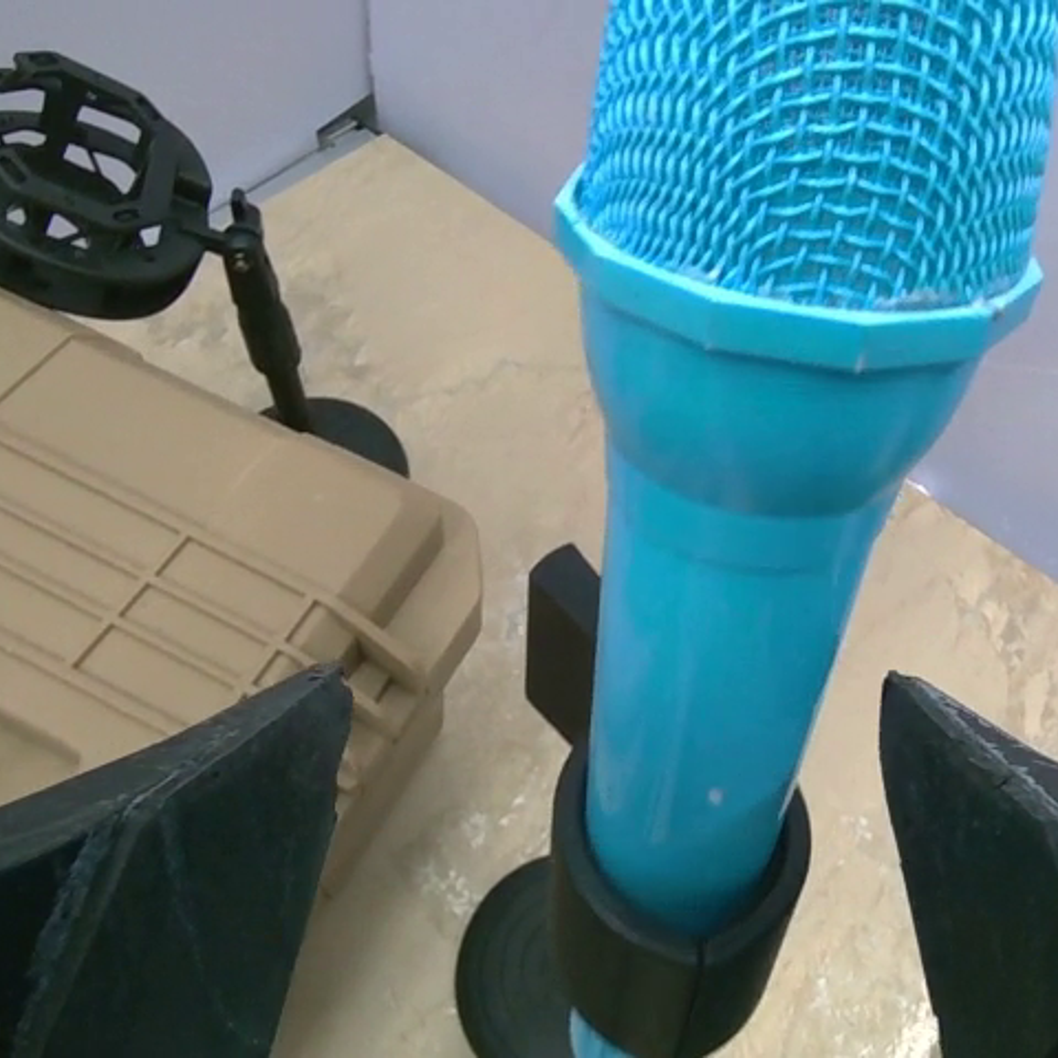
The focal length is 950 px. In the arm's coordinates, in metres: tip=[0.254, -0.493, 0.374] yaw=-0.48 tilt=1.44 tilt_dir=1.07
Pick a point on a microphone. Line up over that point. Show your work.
Microphone: at (799, 197)
Spot straight below the gripper: (616, 692)
Error right in the image ≈ 0.008 m
Error up in the image ≈ 0.006 m
Image right, in the arm's axes = (cos(yaw), sin(yaw)) = (cos(-0.48), sin(-0.48)) = (0.887, -0.462)
Image up, in the arm's axes = (-sin(yaw), cos(yaw)) = (0.462, 0.887)
Move = error right × image right + error up × image up = 0.008 × (0.887, -0.462) + 0.006 × (0.462, 0.887) = (0.010, 0.002) m
Target = tip + move = (0.254, -0.493) + (0.010, 0.002) = (0.264, -0.491) m
Distance to move = √(0.010² + 0.002²) = 0.010 m
Lined up before the move (within 0.02 m)? 0.010 < 0.02, so yes
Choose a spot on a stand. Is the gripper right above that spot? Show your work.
Stand: at (78, 197)
Spot straight below the gripper: (616, 692)
Error right in the image ≈ -0.200 m
Error up in the image ≈ 0.241 m
Image right, in the arm's axes = (cos(yaw), sin(yaw)) = (cos(-0.48), sin(-0.48)) = (0.887, -0.462)
Image up, in the arm's axes = (-sin(yaw), cos(yaw)) = (0.462, 0.887)
Move = error right × image right + error up × image up = -0.200 × (0.887, -0.462) + 0.241 × (0.462, 0.887) = (-0.066, 0.306) m
Target = tip + move = (0.254, -0.493) + (-0.066, 0.306) = (0.188, -0.187) m
Distance to move = √((-0.066)² + 0.306²) = 0.313 m
Lined up (within 0.02 m)? 0.313 ≥ 0.02, so no
